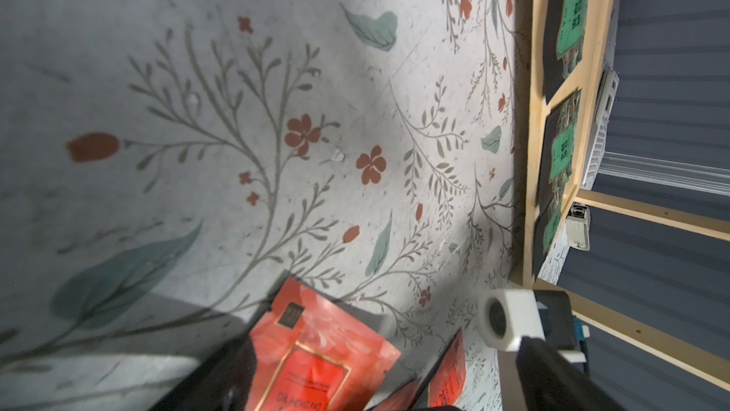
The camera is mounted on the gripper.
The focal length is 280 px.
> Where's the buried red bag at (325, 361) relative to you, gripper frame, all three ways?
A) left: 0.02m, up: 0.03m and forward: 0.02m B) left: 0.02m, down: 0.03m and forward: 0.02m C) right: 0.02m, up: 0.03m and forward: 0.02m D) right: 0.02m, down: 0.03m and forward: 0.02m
B)
